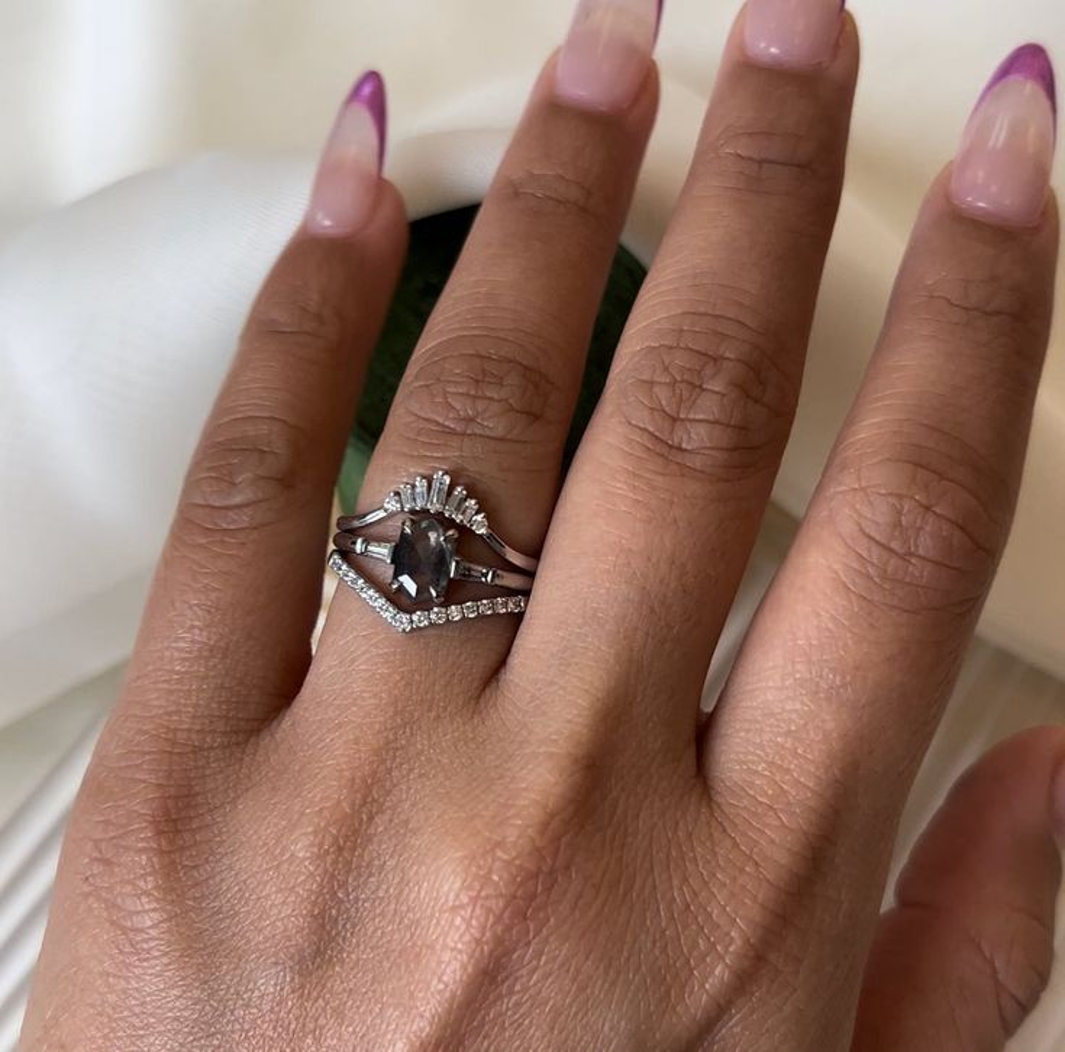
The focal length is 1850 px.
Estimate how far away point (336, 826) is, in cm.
17.2
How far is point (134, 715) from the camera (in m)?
0.184
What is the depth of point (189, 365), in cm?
21.1
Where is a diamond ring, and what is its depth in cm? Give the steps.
Pixel: (431, 555)
Edge pixels: (338, 532), (532, 581)
Size in pixels = sqrt((532 - 338)**2 + (581 - 532)**2) = 200 px
Actual size ~ 1.9 cm
Depth = focal length * actual size / size in pixels = 1850 * 1.9 / 200 = 17.6 cm
